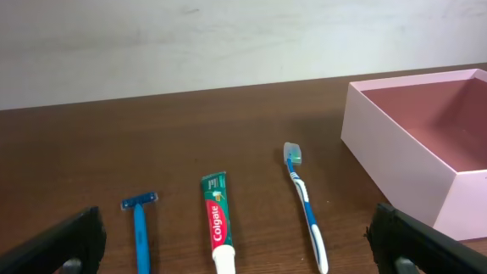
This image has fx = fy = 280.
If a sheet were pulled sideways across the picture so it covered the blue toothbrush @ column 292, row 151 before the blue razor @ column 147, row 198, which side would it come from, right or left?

Right

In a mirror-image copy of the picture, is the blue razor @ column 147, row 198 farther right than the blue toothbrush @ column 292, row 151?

Yes

